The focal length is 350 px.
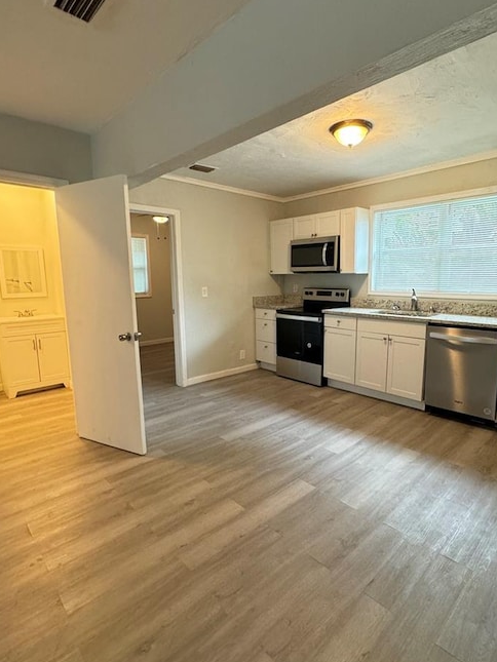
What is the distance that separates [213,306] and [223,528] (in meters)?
3.14

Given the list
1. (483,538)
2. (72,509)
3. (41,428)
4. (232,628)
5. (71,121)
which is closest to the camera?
(232,628)

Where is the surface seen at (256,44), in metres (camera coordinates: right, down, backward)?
(0.04, -1.26, -1.51)

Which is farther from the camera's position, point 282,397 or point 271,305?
point 271,305

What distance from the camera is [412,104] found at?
2.31 metres

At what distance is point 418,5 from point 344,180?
3.44 metres

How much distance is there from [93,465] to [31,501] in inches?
17.9

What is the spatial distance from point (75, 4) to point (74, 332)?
7.19ft

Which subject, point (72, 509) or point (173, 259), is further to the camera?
point (173, 259)

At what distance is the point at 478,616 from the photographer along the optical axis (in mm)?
1376

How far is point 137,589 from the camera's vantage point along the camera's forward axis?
5.35 feet

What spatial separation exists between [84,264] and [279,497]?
2.26 m

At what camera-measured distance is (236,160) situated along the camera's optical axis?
358 cm

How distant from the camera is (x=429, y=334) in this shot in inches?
128

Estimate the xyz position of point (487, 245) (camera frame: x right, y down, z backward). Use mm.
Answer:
(2456, -878, -3348)

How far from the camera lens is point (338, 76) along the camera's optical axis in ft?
4.08

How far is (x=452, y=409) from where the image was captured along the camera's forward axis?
10.4 feet

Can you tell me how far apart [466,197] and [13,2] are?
3760mm

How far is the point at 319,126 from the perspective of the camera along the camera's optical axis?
2.68m

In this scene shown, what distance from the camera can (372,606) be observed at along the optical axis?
146cm

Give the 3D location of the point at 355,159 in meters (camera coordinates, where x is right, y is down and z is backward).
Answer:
(1.12, -1.77, -3.47)

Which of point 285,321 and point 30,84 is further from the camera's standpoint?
point 285,321

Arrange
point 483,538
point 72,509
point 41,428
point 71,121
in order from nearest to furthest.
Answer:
point 483,538 < point 72,509 < point 71,121 < point 41,428
